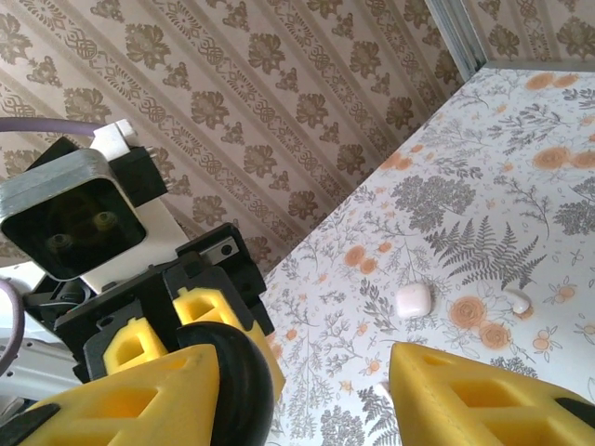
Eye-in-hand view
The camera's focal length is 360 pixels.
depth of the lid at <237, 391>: 94 millimeters
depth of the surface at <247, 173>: 719 millimeters
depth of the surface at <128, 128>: 169 millimeters
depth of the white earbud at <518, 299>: 380 millimeters
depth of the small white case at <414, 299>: 450 millimeters
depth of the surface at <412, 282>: 494 millimeters
